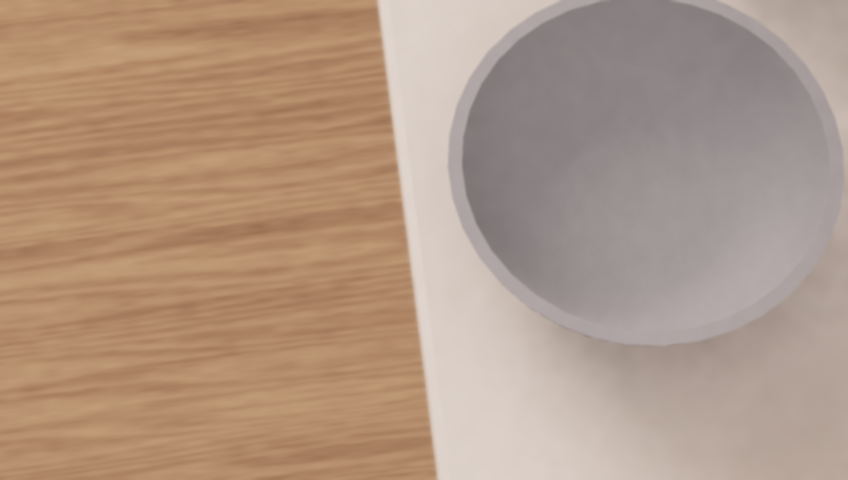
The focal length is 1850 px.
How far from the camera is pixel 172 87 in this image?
1.11m

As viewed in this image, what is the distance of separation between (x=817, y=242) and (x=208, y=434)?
2.263 feet

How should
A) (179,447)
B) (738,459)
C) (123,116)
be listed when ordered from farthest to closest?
(123,116), (179,447), (738,459)

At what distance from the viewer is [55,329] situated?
105.7 centimetres

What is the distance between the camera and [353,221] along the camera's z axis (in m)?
1.08

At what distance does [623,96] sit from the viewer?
0.42 meters

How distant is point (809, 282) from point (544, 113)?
0.07 meters

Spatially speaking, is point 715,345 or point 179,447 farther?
point 179,447

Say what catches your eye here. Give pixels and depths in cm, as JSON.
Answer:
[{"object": "bowl", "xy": [646, 168], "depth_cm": 41.2}]

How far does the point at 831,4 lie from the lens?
1.415 feet

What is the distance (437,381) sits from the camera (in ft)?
1.31

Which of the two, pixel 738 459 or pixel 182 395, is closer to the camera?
pixel 738 459

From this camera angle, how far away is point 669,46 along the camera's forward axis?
412 millimetres

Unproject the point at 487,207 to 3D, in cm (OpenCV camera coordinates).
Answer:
(1.4, -0.7, 39.8)

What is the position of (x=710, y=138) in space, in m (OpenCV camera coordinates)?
(0.064, -0.023, 0.414)

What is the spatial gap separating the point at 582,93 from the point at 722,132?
0.03 m

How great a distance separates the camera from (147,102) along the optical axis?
1.11 metres

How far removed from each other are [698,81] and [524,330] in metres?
0.07
